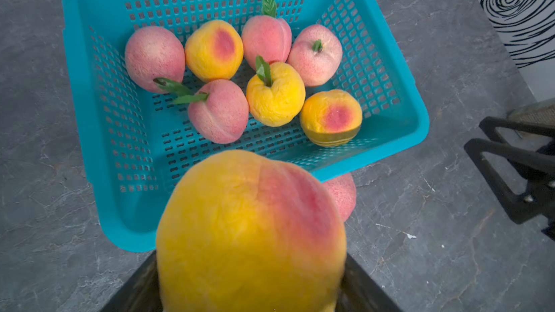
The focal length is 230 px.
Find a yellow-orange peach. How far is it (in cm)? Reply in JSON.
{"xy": [251, 241], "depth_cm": 6.7}
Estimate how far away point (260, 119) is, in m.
0.285
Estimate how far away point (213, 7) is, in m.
0.304
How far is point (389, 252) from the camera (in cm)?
32.3
